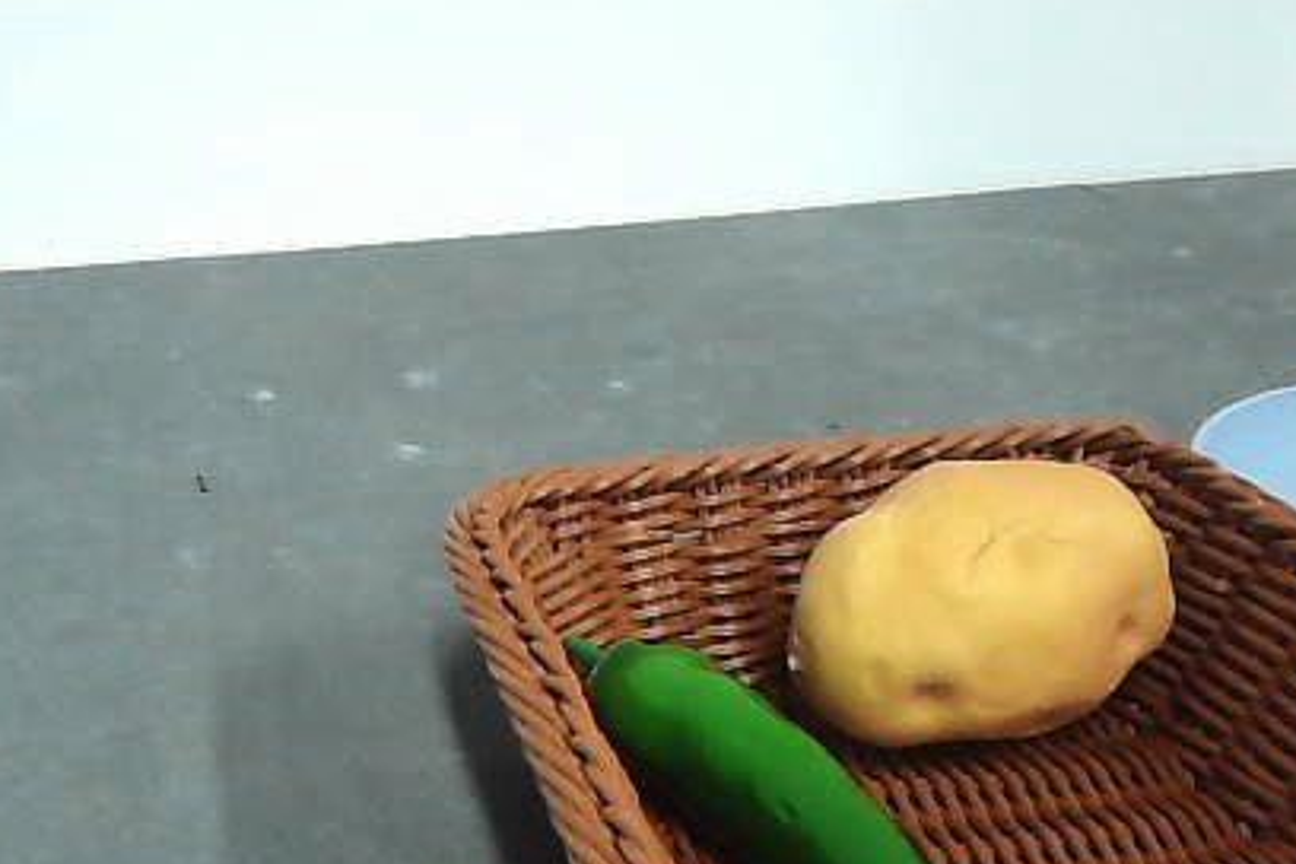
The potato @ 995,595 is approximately 84 millimeters in width.
